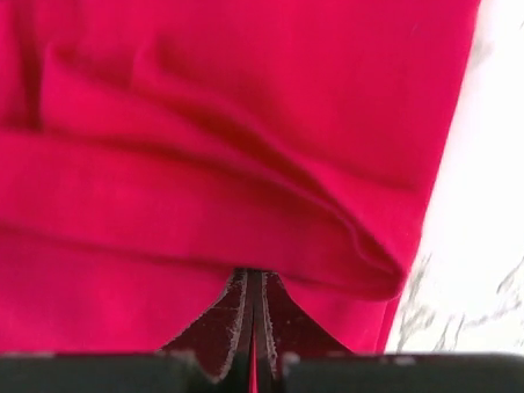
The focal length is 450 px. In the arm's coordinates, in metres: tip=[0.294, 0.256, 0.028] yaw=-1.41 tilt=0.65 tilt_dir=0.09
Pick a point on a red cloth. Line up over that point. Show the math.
Red cloth: pixel (138, 114)
Where the gripper would land: (254, 270)
Gap right in the picture ≈ -0.035 m
Gap up in the picture ≈ 0.051 m
Picture right, in the arm's axes = (cos(yaw), sin(yaw)) = (cos(-1.41), sin(-1.41)) = (0.160, -0.987)
Picture up, in the arm's axes = (-sin(yaw), cos(yaw)) = (0.987, 0.160)
Move = gap right × picture right + gap up × picture up = -0.035 × (0.160, -0.987) + 0.051 × (0.987, 0.160) = (0.045, 0.043) m
Goal = tip + move = (0.294, 0.256) + (0.045, 0.043) = (0.339, 0.299) m
Distance to move = √(0.045² + 0.043²) = 0.062 m
Already lined up (within 0.02 m)? 0.062 ≥ 0.02, so no
